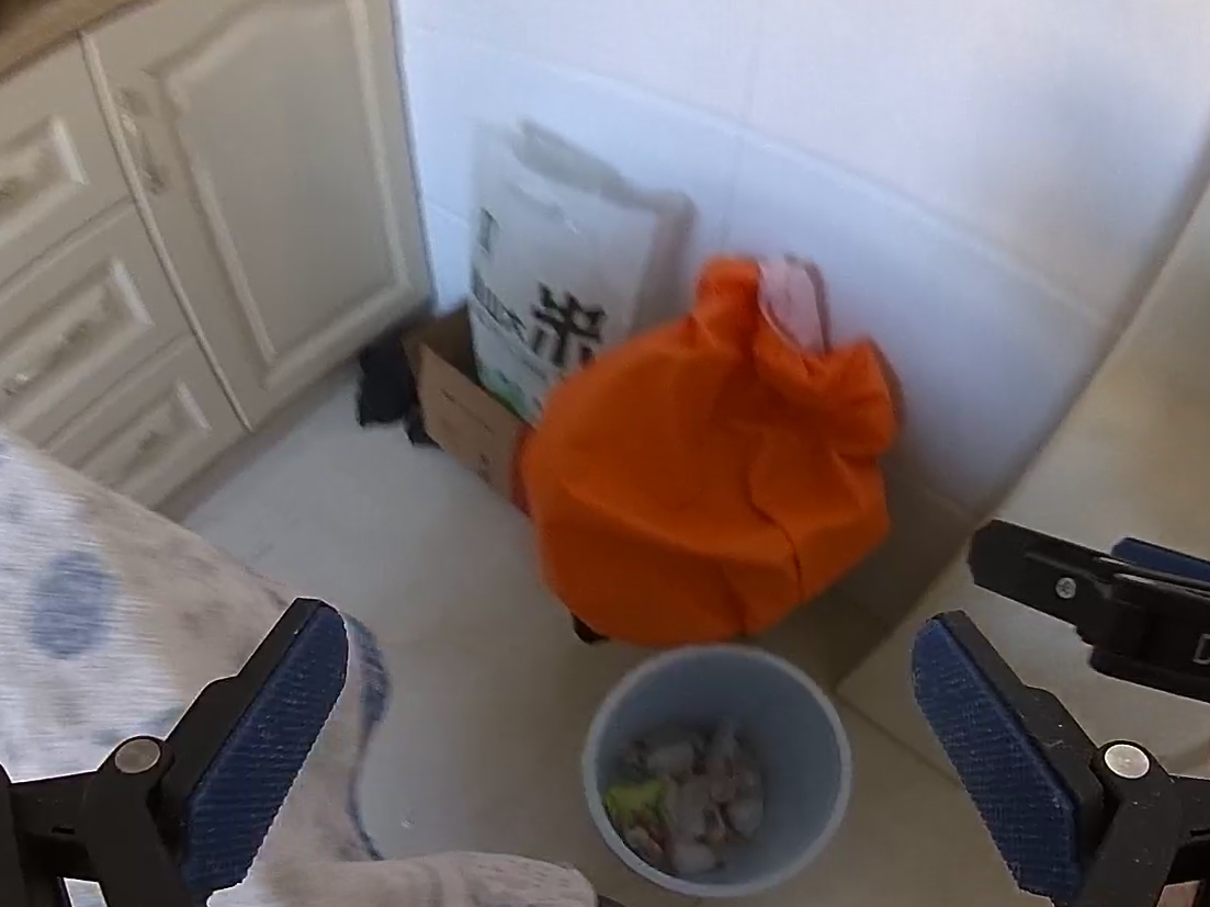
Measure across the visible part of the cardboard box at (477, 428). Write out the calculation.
Real size ~ 29.7 cm
Edges: (421, 325), (521, 509)
Apparent size = sqrt((521 - 421)**2 + (509 - 325)**2) = 209 px
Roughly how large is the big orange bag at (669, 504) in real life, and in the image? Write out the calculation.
Real size ~ 37.0 cm
Edges: (558, 595), (868, 344)
Apparent size = sqrt((868 - 558)**2 + (595 - 344)**2) = 399 px
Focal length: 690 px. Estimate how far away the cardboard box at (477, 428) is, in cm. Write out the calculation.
Distance = focal length * real size / apparent size = 690 * 29.7 / 209 = 98.1 cm
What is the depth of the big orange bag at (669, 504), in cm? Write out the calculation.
Distance = focal length * real size / apparent size = 690 * 37.0 / 399 = 64.0 cm
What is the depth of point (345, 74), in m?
0.774
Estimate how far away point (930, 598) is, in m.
0.612
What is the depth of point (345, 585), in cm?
92.5
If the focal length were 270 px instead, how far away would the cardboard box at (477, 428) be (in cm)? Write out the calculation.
Distance = focal length * real size / apparent size = 270 * 29.7 / 209 = 38.4 cm
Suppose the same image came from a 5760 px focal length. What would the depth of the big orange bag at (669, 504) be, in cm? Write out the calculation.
Distance = focal length * real size / apparent size = 5760 * 37.0 / 399 = 534.1 cm
